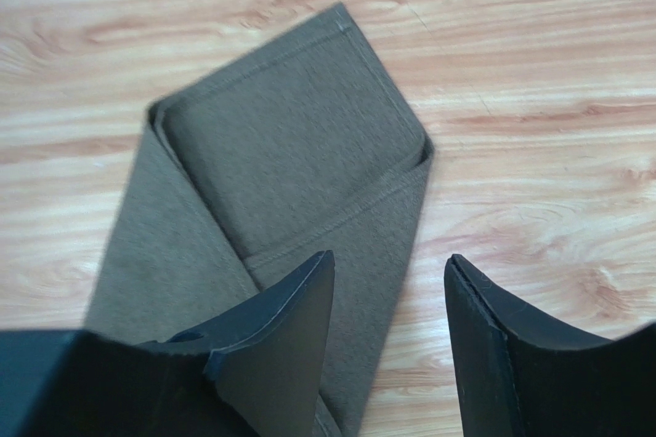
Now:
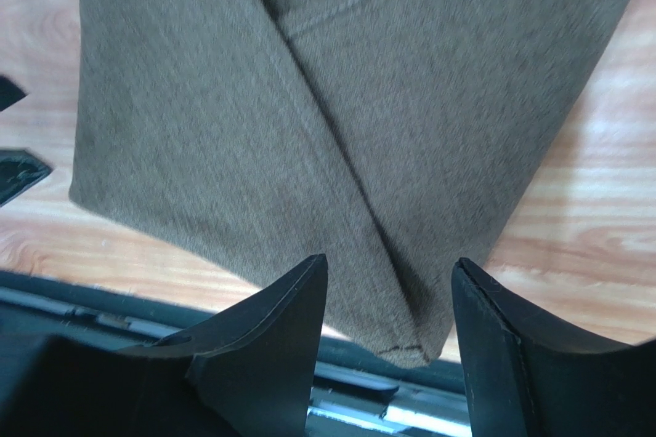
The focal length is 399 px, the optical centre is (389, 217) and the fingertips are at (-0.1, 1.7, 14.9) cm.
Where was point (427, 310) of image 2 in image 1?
[343, 425]
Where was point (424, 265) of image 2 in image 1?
[337, 392]
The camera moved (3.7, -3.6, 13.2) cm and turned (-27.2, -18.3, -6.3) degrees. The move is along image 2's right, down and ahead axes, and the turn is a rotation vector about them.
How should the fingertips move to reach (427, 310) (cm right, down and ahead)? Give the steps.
Same point in image 1: (343, 425)
Lens distortion: small
With the camera's turn undone = (343, 425) rotated by (27.2, 18.3, 6.3) degrees = (461, 220)
Parallax in y = 220 - 310 = -90 px
Pixels from centre = 220 - 217 = 3 px
Depth = (focal length × move down - pixels from centre × move ahead) / parallax = (399 × (-3.6) - 3 × 13.2) / (-90) = (-1436.4 - 39.6) / (-90) = -1476 / (-90) = 16.4 cm
Right of the camera = (x - centre x) × depth / focal length = (427 - 389) × 16.4 / 399 = 1.6 cm
Down from the camera = (y - centre y) × depth / focal length = (310 - 217) × 16.4 / 399 = 3.8 cm
From the fingertips = (right, down, depth) - fingertips = (1.6, 3.8, 16.4) - (-0.1, 1.7, 14.9) = (1.7, 2.1, 1.5) cm
Between the fingers? no
